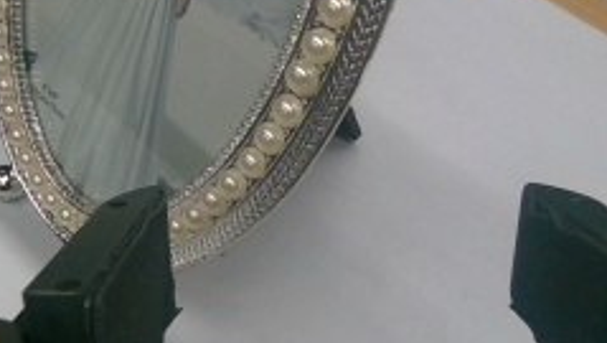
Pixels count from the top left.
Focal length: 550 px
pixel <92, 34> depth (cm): 15.2
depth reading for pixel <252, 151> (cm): 12.7
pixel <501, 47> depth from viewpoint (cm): 31.2
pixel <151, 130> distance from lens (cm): 14.7
